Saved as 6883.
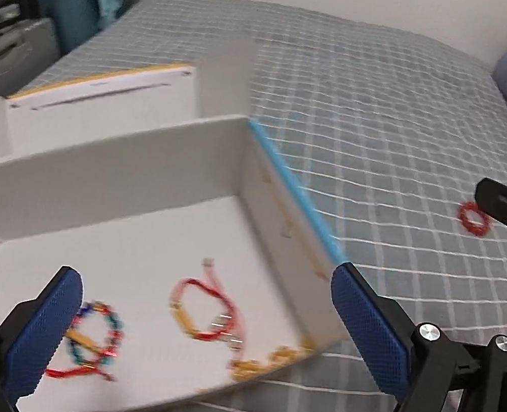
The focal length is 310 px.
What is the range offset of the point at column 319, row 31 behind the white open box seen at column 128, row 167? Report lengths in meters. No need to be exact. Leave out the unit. 0.60
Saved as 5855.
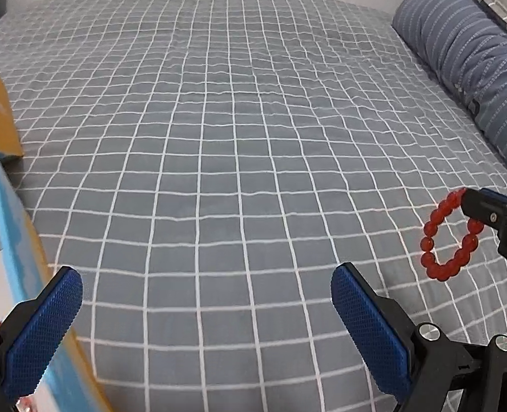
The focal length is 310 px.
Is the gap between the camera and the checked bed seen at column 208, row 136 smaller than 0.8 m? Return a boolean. True
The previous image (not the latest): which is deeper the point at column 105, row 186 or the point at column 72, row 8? point at column 72, row 8
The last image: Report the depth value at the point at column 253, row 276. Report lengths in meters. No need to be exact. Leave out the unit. 0.30
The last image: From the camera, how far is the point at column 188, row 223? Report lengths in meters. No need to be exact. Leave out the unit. 0.33
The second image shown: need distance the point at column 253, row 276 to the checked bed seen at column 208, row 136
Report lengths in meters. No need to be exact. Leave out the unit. 0.23
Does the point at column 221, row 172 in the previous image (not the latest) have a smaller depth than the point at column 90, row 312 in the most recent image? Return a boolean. False
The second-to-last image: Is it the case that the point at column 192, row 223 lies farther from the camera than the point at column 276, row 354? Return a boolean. True
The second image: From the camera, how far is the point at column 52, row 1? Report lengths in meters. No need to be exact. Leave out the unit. 0.75
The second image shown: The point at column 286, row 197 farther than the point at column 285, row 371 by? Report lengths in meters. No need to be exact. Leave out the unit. 0.13
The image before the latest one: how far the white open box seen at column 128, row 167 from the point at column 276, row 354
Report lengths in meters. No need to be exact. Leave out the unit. 0.24
